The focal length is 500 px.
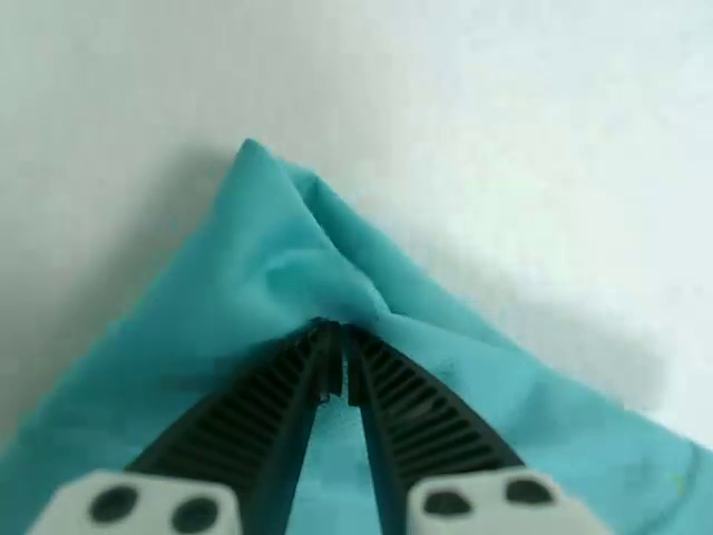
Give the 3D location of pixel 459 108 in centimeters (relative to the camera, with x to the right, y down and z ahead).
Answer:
(2.6, -4.4, 14.1)

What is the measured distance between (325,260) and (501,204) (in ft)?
0.177

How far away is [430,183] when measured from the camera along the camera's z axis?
0.143m

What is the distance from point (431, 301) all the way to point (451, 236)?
2.1 centimetres

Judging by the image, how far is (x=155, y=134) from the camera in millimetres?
138

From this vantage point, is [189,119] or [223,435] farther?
[189,119]

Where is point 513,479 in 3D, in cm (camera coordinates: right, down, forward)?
(2.2, 3.3, 7.8)

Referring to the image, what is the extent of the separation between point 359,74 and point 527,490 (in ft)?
0.361

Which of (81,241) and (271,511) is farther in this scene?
(81,241)

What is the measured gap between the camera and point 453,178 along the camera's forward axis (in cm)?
14.3

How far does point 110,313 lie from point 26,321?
2.4 centimetres

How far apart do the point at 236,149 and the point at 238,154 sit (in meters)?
0.012

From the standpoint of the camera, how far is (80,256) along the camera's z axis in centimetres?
14.1

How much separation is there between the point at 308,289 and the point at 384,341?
25mm

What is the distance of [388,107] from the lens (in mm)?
140

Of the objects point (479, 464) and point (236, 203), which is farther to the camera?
point (236, 203)

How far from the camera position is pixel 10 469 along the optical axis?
0.133m

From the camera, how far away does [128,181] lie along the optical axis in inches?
5.47

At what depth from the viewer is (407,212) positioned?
0.144 meters

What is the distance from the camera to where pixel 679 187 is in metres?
0.146

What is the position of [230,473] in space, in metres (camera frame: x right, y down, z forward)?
(-0.022, 0.033, 0.082)
